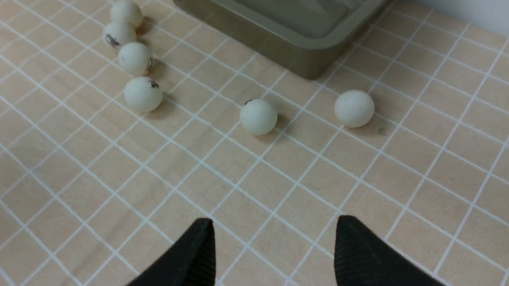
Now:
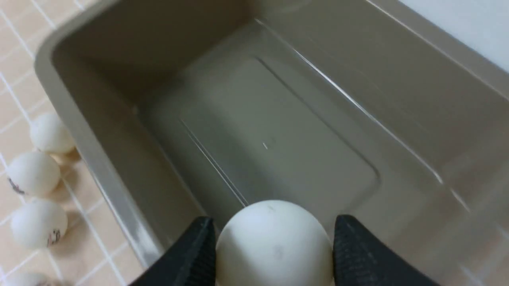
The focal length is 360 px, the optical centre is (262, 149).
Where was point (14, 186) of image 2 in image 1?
[112, 39]
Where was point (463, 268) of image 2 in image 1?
[404, 37]
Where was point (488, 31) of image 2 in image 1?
out of view
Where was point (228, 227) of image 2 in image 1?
moved
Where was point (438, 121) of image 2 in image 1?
out of view
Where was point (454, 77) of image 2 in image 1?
out of view
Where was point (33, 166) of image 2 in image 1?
[125, 24]
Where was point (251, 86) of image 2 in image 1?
out of view
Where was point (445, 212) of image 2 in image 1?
[389, 16]
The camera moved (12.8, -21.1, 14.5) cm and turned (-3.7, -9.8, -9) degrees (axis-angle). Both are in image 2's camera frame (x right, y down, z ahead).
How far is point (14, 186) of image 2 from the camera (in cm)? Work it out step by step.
In image 1: (112, 39)
Lens distortion: small
Without the rotation = (112, 39) rotated by (3.7, 9.8, 9) degrees = (197, 2)
Parallax in y = 2 - 186 = -184 px
Pixels from centre = 2 - 149 = -147 px
Depth = (focal length · move down - pixels from centre · move ahead) / parallax = (360 · (-21.1) - (-147) · 14.5) / (-184) = (-7596 - (-2131.5)) / (-184) = -5464.5 / (-184) = 29.7 cm
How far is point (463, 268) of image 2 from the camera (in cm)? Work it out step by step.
In image 1: (404, 37)
Lens distortion: small
Without the rotation = (404, 37) rotated by (3.7, 9.8, 9) degrees = (505, 31)
Parallax in y = 31 - 268 = -237 px
Pixels from centre = 31 - 149 = -118 px
Depth = (focal length · move down - pixels from centre · move ahead) / parallax = (360 · (-21.1) - (-118) · 14.5) / (-237) = (-7596 - (-1711)) / (-237) = -5885 / (-237) = 24.8 cm
